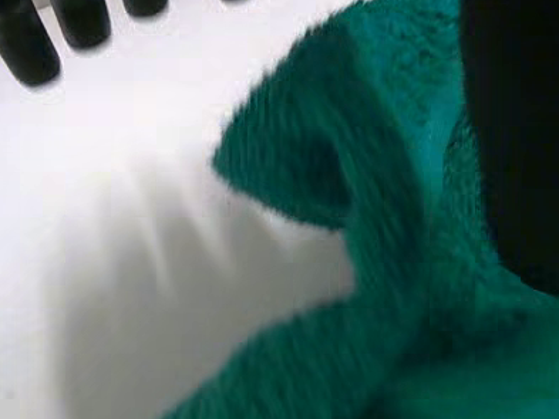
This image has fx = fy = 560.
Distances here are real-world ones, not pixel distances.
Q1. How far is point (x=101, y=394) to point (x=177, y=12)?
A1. Approx. 40.8 cm.

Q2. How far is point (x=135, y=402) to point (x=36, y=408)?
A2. Approx. 3.6 cm.

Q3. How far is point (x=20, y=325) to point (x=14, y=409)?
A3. Approx. 4.2 cm.

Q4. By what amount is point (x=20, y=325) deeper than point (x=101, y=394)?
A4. Approx. 3.5 cm.

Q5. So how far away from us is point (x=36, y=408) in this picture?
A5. Approx. 18.3 cm.

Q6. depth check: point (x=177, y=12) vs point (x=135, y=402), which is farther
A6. Point (x=177, y=12).

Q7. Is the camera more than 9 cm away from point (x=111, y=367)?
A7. Yes.

